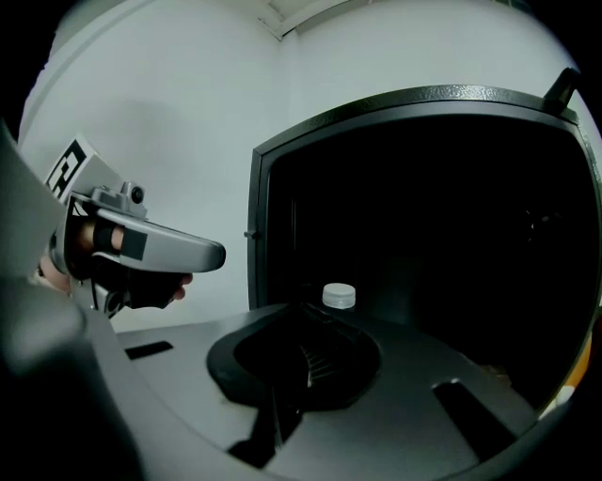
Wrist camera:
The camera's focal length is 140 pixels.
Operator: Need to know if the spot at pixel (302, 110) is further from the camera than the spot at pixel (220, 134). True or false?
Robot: true
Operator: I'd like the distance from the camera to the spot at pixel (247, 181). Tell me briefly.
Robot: Somewhere near 53.4 centimeters.
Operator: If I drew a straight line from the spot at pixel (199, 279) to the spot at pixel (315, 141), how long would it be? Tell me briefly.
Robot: roughly 48.6 centimeters
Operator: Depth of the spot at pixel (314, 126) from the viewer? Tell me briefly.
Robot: That's 11.0 centimeters.
